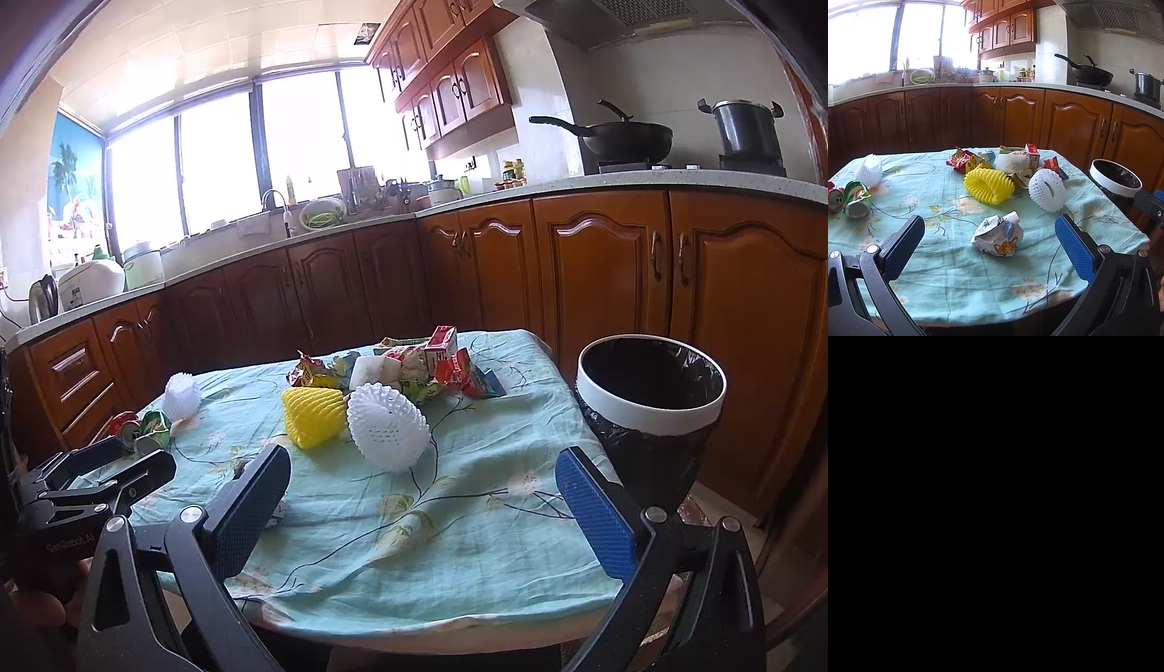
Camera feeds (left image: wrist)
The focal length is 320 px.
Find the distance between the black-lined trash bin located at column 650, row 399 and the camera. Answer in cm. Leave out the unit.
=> 38.7
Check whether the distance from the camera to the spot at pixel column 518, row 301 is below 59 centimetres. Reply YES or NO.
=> NO
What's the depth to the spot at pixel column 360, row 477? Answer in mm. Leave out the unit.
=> 287
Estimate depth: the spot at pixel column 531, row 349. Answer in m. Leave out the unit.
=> 0.473
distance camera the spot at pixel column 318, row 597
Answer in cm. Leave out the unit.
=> 16.2
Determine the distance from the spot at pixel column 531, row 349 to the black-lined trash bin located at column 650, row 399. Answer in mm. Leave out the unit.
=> 208
